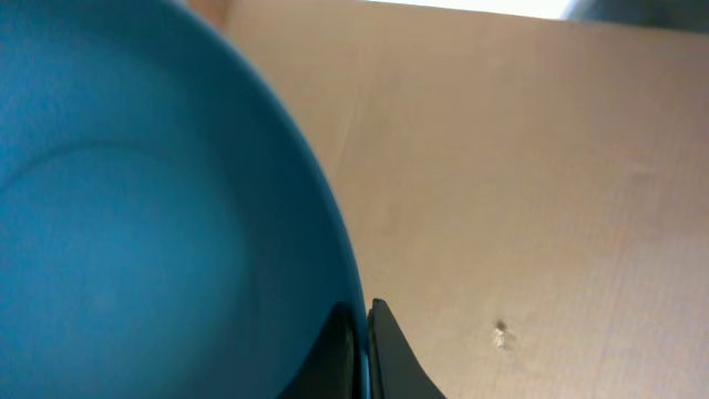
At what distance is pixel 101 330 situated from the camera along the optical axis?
0.129 metres

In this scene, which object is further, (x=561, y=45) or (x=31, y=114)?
(x=561, y=45)

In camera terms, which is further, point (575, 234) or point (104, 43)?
point (575, 234)

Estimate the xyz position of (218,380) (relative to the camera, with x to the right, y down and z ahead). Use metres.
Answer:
(-0.047, 0.065, 0.126)

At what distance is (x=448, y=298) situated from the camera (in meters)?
0.328

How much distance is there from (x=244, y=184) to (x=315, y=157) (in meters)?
0.241

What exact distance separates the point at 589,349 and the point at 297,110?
348mm

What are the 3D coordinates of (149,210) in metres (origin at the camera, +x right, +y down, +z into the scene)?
(-0.073, 0.004, 0.129)

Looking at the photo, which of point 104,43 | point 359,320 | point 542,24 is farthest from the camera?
point 542,24

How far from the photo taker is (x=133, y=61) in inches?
4.68

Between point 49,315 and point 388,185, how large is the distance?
271 millimetres

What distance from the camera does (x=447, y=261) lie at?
13.06 inches

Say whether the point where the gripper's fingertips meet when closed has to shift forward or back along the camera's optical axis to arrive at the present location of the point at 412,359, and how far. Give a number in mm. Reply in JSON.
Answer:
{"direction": "back", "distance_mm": 32}

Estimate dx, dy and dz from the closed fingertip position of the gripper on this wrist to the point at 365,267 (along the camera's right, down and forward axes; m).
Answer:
(0.014, 0.033, 0.253)

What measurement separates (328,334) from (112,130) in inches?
4.31

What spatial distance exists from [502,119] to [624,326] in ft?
0.665

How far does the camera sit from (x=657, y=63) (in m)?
0.308

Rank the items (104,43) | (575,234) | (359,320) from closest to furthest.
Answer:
(359,320) < (104,43) < (575,234)

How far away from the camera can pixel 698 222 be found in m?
0.290

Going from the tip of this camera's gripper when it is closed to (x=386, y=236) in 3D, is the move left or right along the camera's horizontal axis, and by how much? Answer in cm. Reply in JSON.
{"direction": "right", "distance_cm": 3.4}

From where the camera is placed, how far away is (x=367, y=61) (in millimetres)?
368

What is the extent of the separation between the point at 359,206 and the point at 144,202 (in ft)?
0.791

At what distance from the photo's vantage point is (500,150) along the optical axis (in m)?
0.330

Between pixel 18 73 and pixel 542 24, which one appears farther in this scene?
pixel 542 24

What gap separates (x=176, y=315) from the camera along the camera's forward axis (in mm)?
130

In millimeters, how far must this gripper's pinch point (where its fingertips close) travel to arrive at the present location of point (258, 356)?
47

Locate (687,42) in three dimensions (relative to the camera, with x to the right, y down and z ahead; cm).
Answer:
(28.6, -13.2, 30.4)
